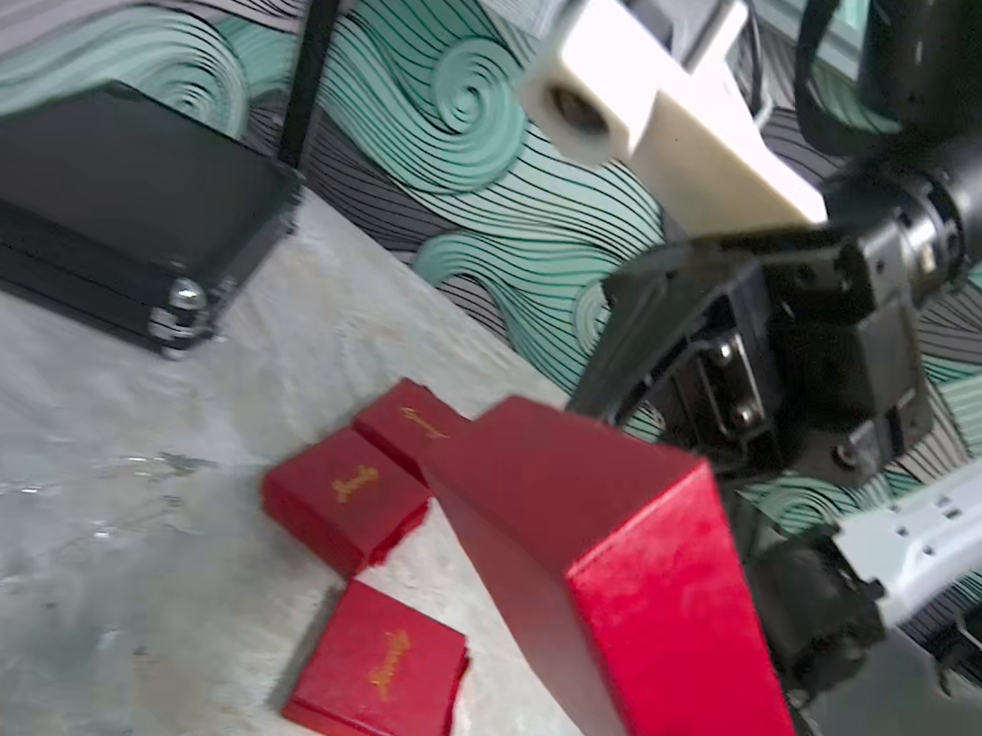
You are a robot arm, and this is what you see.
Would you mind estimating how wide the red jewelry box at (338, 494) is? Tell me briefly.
About 3.5 inches.
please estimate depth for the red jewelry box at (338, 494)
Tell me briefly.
About 15.8 inches from the camera.
